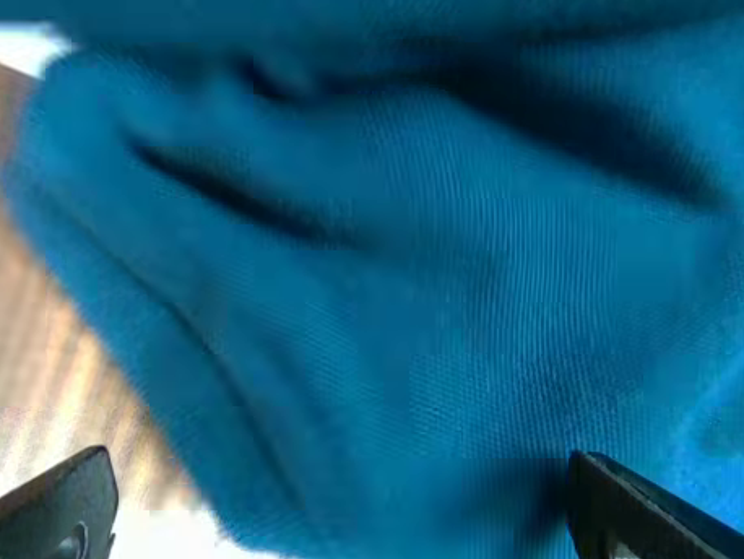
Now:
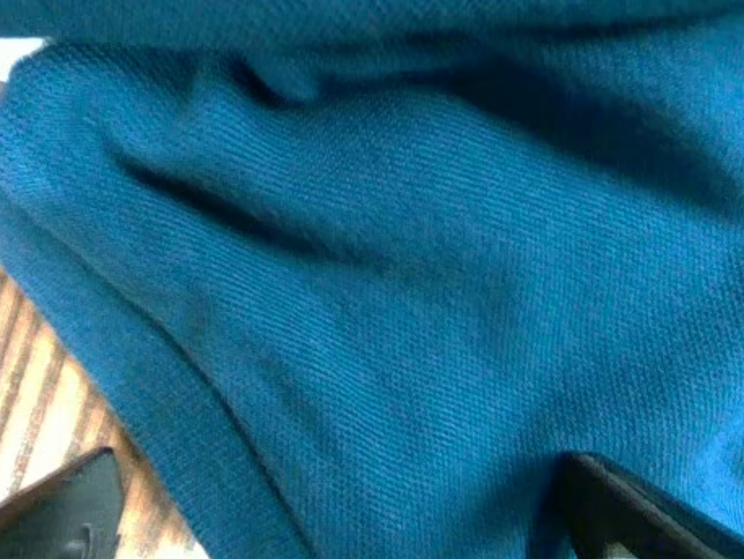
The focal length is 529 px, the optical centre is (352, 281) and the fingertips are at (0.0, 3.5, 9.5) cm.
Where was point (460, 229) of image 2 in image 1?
[448, 216]
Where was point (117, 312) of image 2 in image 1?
[130, 290]
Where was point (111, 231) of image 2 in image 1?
[128, 215]
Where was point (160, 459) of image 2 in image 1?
[168, 424]
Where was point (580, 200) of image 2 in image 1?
[558, 190]
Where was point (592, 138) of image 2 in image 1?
[568, 134]
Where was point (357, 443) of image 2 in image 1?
[350, 416]
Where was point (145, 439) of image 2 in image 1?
[153, 405]
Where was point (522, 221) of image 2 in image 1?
[505, 209]
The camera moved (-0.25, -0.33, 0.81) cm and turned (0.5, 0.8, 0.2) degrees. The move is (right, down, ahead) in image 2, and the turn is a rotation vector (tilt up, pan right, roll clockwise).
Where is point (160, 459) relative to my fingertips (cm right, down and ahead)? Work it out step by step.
Match in image 1: (168, 424)
Lens distortion: small
Without the rotation = (168, 424) rotated by (-0.5, -0.8, -0.2) degrees = (160, 430)
Disparity in y = 430 - 459 = -29 px
Pixels from centre = 430 - 281 = 149 px
Depth = (focal length · move down - pixels from centre · move ahead) / disparity = (529 · (-0.33) - 149 · 0.81) / (-29) = (-174.57 - 120.69) / (-29) = -295.26 / (-29) = 10.2 cm
Right of the camera = (x - centre x) · depth / focal length = (160 - 352) · 10.2 / 529 = -3.7 cm
Down from the camera = (y - centre y) · depth / focal length = (459 - 281) · 10.2 / 529 = 3.4 cm
From the fingertips = (right, down, depth) - fingertips = (-3.7, 3.4, 10.2) - (0.0, 3.5, 9.5) = (-3.7, -0.1, 0.7) cm
Would the fingertips close on that exact spot? maybe
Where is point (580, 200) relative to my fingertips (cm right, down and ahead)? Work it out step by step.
Match in image 1: (558, 190)
Lens distortion: small
Without the rotation = (558, 190) rotated by (-0.5, -0.8, -0.2) degrees = (549, 195)
Disparity in x = 549 - 580 = -31 px
Pixels from centre = 549 - 352 = 197 px
Depth = (focal length · move right - pixels from centre · move ahead) / disparity = (529 · (-0.25) - 197 · 0.81) / (-31) = (-132.25 - 159.57) / (-31) = -291.82 / (-31) = 9.4 cm
Right of the camera = (x - centre x) · depth / focal length = (580 - 352) · 9.4 / 529 = 4.1 cm
Down from the camera = (y - centre y) · depth / focal length = (200 - 281) · 9.4 / 529 = -1.4 cm
From the fingertips = (right, down, depth) - fingertips = (4.1, -1.4, 9.4) - (0.0, 3.5, 9.5) = (4.1, -4.9, -0.1) cm
Would the fingertips close on that exact spot? no
